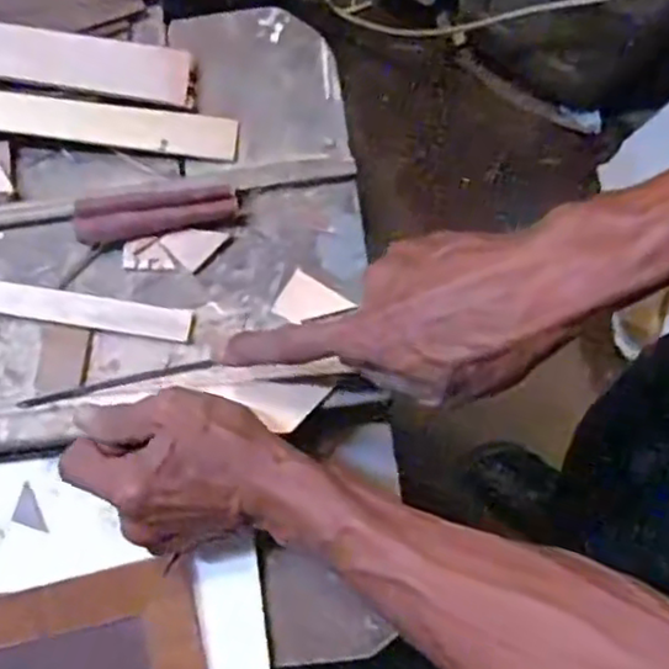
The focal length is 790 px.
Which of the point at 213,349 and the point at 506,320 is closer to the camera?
the point at 506,320

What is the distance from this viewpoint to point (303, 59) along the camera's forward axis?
0.54 m

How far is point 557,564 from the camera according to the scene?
0.33m

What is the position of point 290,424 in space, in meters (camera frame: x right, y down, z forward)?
(-0.025, 0.049, 0.433)

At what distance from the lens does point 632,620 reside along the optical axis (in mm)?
306

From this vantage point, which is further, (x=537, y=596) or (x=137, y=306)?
(x=137, y=306)

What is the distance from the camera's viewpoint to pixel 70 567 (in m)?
0.44

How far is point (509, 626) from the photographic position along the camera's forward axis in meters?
0.32

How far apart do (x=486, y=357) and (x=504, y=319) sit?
1.8 centimetres

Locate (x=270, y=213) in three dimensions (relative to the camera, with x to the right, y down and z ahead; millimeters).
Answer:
(-41, -75, 493)

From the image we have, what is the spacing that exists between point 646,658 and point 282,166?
0.32 metres

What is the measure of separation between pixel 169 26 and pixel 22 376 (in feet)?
0.85

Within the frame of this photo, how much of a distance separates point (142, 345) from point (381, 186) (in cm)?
101.2

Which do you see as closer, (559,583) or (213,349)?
(559,583)

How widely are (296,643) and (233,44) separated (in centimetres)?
38.5

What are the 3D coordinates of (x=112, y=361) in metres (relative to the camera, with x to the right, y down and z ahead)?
(-0.136, 0.017, 0.470)

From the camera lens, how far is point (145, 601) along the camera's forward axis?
0.44m

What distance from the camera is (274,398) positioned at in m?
0.43

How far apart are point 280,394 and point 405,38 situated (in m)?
0.99

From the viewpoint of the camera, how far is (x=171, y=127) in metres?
0.51

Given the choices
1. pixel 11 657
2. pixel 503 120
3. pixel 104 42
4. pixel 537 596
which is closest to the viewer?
pixel 537 596

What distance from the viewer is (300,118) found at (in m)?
0.53

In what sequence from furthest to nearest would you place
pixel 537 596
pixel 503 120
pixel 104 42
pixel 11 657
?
pixel 503 120
pixel 104 42
pixel 11 657
pixel 537 596
